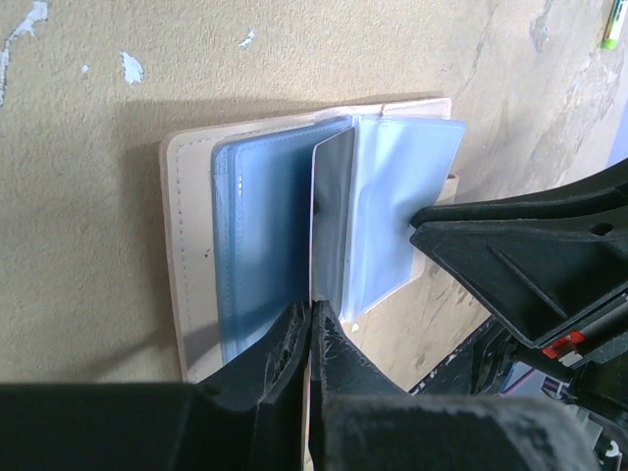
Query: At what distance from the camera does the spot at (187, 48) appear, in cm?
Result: It's about 11.7 centimeters away.
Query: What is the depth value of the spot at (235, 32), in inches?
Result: Depth: 4.9 inches.
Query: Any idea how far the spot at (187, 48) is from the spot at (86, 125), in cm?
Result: Looks like 3.4 centimeters.
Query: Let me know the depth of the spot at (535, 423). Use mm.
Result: 30 millimeters from the camera.
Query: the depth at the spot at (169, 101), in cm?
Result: It's roughly 11.8 centimeters from the lens.
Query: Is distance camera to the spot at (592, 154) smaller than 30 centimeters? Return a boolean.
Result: false
